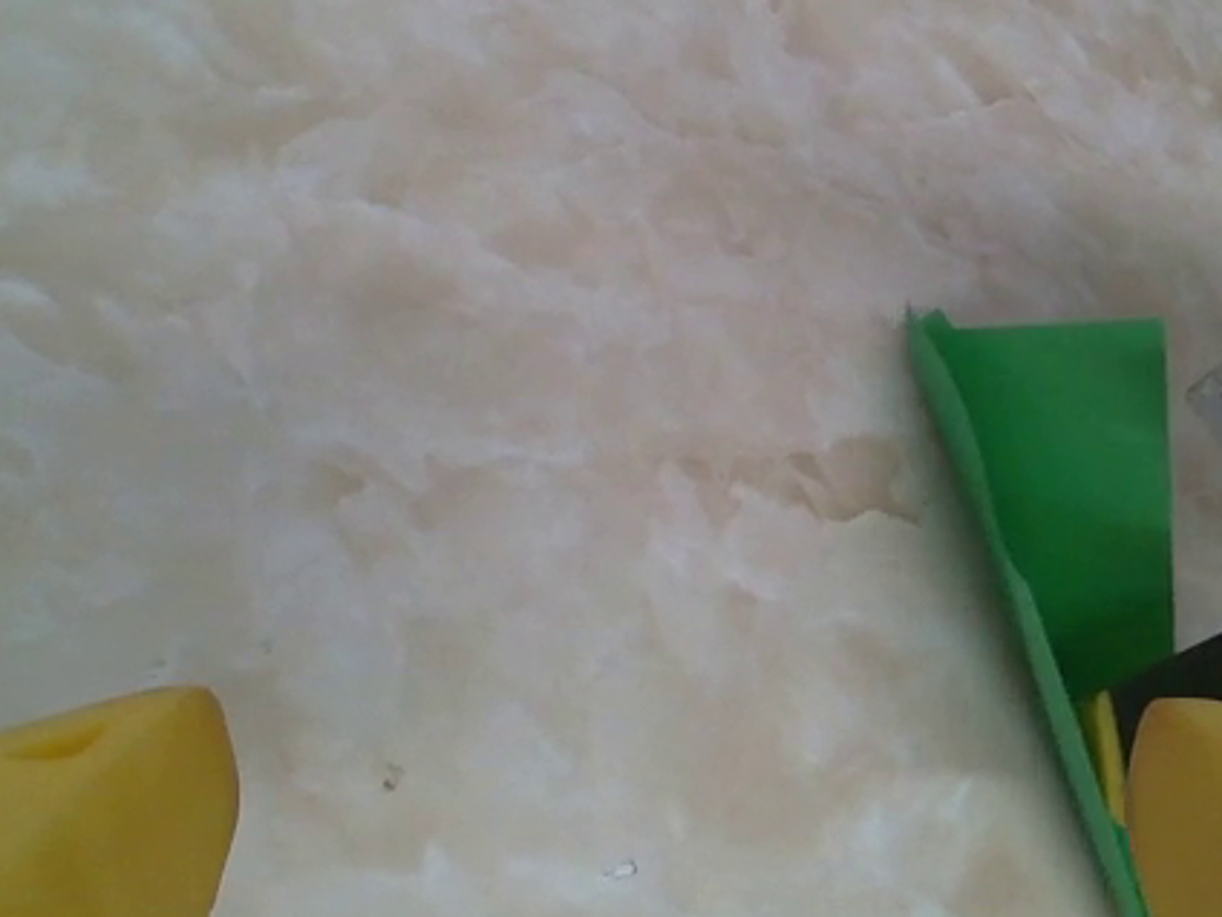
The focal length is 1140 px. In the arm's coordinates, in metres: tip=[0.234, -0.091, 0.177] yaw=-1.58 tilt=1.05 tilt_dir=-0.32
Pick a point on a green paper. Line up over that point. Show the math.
Green paper: pixel (1047, 413)
Spot straight below the gripper: (279, 876)
Error right in the picture: about 0.196 m
Error up in the picture: about 0.132 m
Picture right, in the arm's axes = (cos(yaw), sin(yaw)) = (cos(-1.58), sin(-1.58)) = (-0.009, -1.000)
Picture up, in the arm's axes = (-sin(yaw), cos(yaw)) = (1.000, -0.009)
Move = error right * picture right + error up * picture up = 0.196 * (-0.009, -1.000) + 0.132 * (1.000, -0.009) = (0.130, -0.197) m
New position = tip + move = (0.234, -0.091) + (0.130, -0.197) = (0.364, -0.288) m
Length of the move = sqrt(0.130^2 + (-0.197)^2) = 0.236 m
Already lined up (within 0.02 m)? 0.236 >= 0.02, so no
